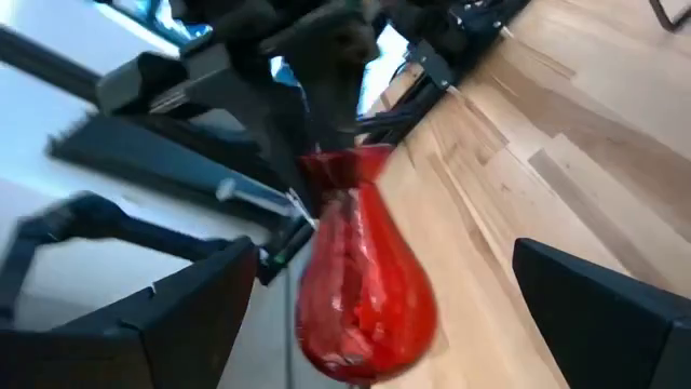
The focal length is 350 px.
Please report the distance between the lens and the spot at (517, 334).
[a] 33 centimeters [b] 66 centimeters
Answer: [a]
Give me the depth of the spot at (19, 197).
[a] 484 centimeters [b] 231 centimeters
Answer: [b]
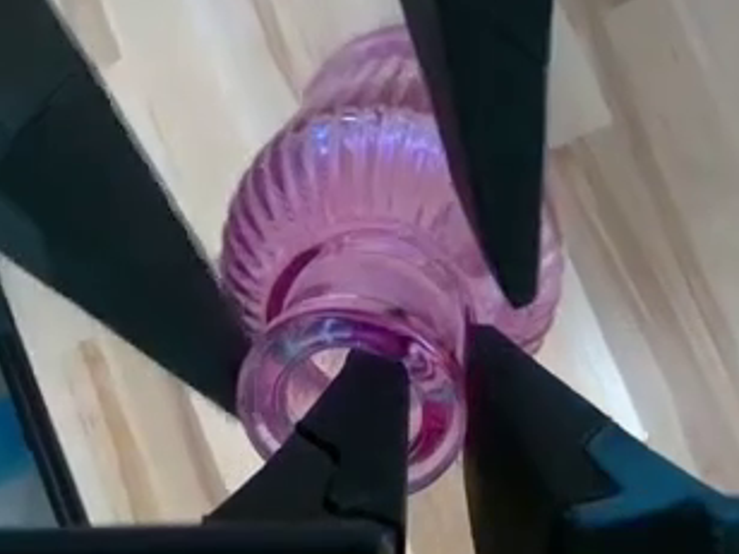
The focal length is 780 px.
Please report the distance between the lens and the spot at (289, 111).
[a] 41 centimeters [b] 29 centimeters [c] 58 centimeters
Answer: [a]
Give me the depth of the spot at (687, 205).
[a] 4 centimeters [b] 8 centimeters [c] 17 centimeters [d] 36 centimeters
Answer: [d]
